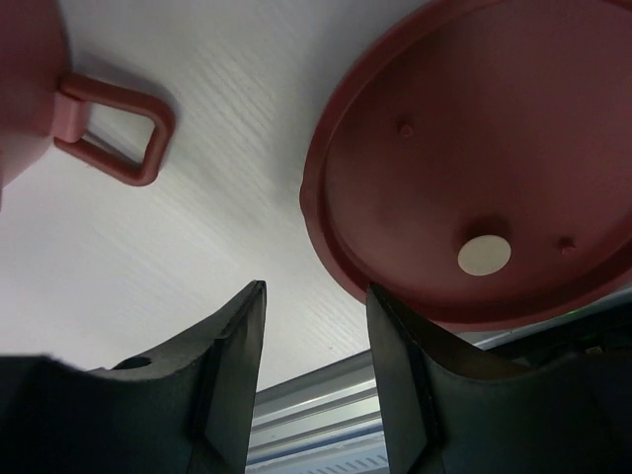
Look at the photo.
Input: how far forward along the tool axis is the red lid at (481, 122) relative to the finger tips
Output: Around 0.033 m.
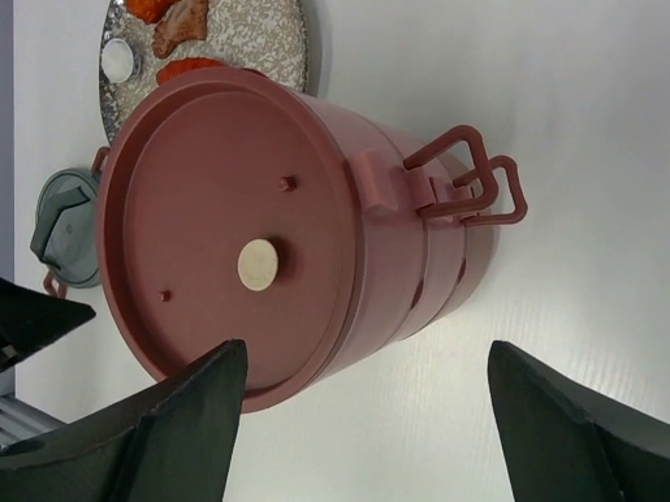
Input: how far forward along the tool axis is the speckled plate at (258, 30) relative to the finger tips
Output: Around 0.392 m.
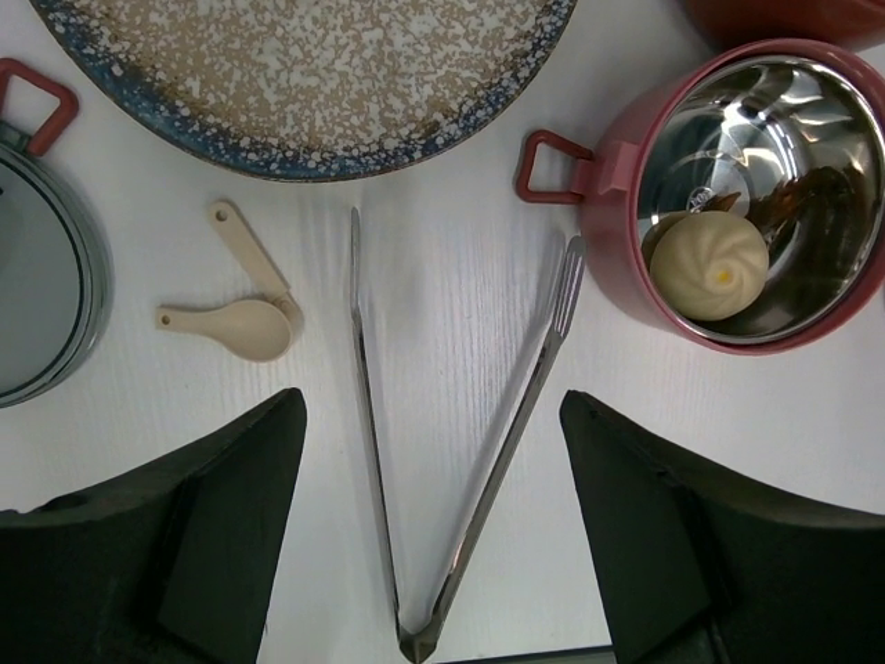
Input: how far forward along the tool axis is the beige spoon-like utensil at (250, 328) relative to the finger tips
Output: Around 0.108 m.
